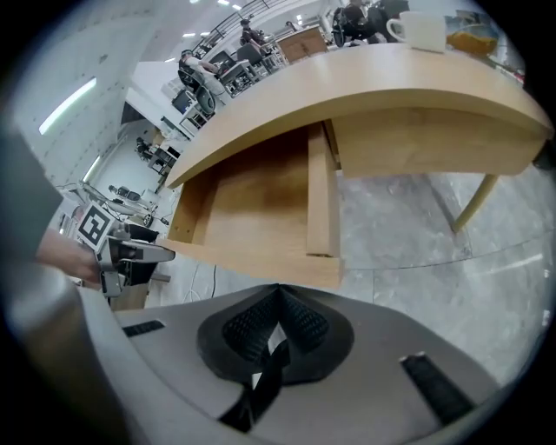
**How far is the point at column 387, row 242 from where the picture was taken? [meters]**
Maybe 0.383 meters.

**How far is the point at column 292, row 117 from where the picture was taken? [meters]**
Maybe 0.100 meters.

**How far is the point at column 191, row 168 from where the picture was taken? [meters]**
Maybe 0.183 meters.

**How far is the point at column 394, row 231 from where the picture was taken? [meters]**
Maybe 0.383 meters.

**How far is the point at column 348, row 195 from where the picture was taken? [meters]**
Maybe 0.543 meters.

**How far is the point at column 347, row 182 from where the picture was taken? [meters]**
Maybe 0.576 meters.

